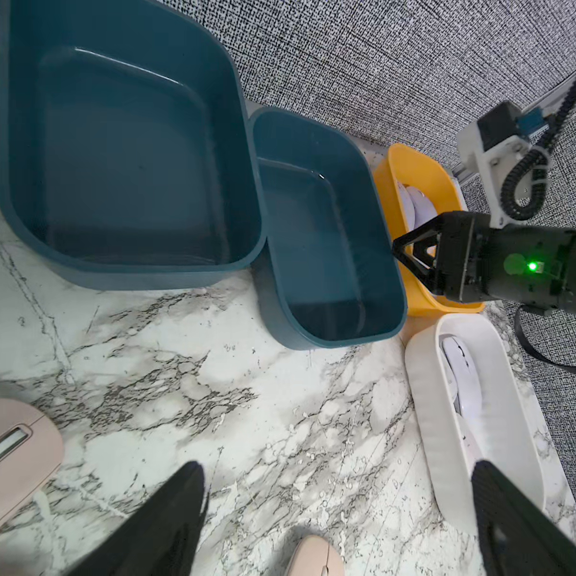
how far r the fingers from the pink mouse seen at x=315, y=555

0.222 metres

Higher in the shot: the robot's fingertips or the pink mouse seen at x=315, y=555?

the robot's fingertips

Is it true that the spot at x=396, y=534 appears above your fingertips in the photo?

no

